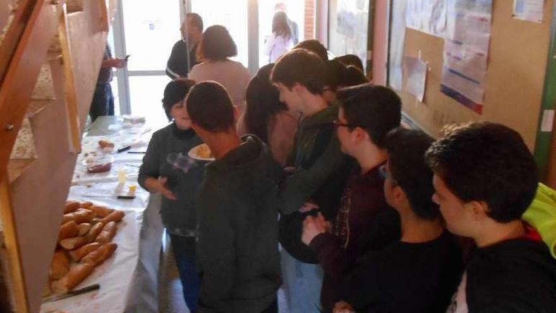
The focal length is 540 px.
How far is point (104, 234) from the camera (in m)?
2.25
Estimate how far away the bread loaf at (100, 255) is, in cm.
207.4
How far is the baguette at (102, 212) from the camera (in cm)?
242.4
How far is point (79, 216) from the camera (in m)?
2.27
